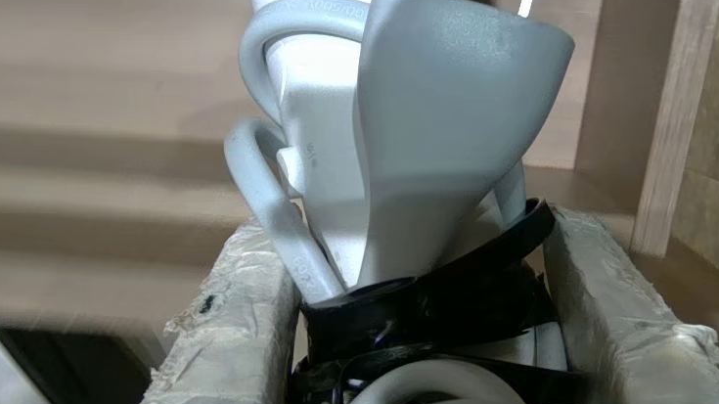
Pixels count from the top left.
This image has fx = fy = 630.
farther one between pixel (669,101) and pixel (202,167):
pixel (202,167)
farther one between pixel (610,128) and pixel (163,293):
pixel (610,128)
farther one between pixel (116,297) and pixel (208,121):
pixel (208,121)
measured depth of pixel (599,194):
356 mm
